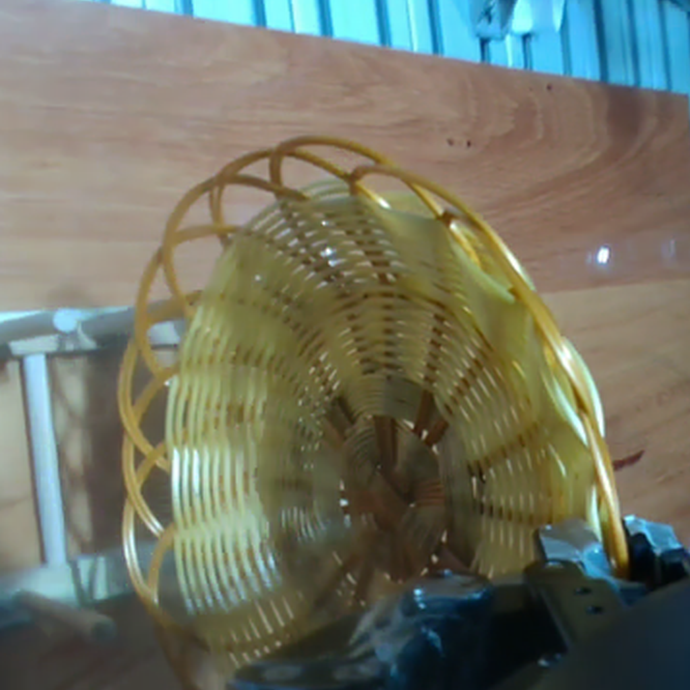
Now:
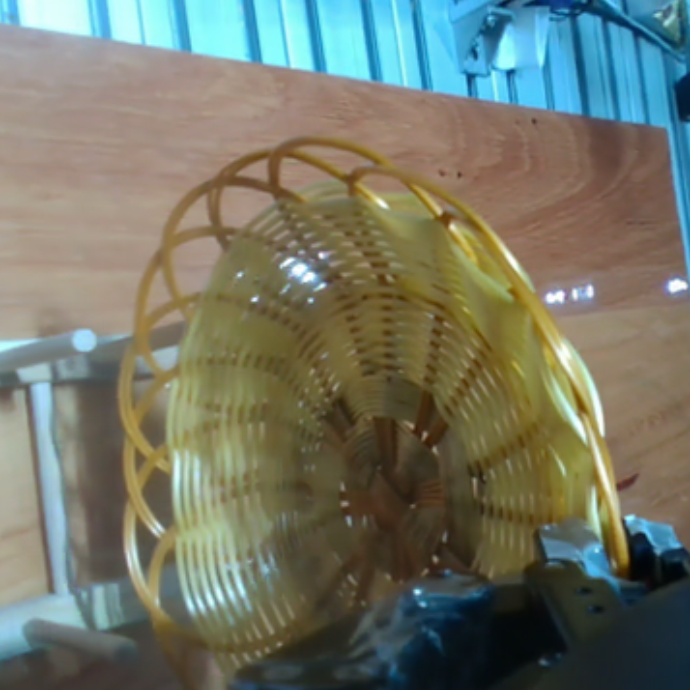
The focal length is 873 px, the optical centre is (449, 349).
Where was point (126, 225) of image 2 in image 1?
[124, 194]
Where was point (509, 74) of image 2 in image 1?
[524, 38]
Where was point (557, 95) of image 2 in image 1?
[575, 59]
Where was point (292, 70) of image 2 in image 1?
[297, 35]
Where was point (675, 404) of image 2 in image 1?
[685, 380]
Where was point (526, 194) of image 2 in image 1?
[539, 164]
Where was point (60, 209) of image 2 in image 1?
[56, 178]
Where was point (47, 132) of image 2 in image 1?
[43, 99]
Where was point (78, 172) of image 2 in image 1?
[74, 141]
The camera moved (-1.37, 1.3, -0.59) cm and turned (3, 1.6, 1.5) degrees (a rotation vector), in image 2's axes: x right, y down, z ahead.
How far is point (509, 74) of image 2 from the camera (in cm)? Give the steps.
Match in image 1: (524, 38)
Lens distortion: small
Corrected for the turn = (524, 38) rotated by (-3, -1.6, -1.5) degrees = (491, 88)
Parallax in x = 491 - 509 = -18 px
Pixels from centre = 491 - 449 = 42 px
Depth = (focal length * move right - pixels from centre * move ahead) / parallax = (873 * (-1.37) - 42 * (-0.59)) / (-18) = (-1196.01 - (-24.78)) / (-18) = -1171.23 / (-18) = 65.1 cm
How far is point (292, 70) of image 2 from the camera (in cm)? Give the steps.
Match in image 1: (297, 35)
Lens distortion: small
Corrected for the turn = (297, 35) rotated by (-3, -1.6, -1.5) degrees = (267, 89)
Parallax in x = 267 - 292 = -25 px
Pixels from centre = 267 - 449 = -182 px
Depth = (focal length * move right - pixels from centre * move ahead) / parallax = (873 * (-1.37) - (-182) * (-0.59)) / (-25) = (-1196.01 - 107.38) / (-25) = -1303.39 / (-25) = 52.1 cm
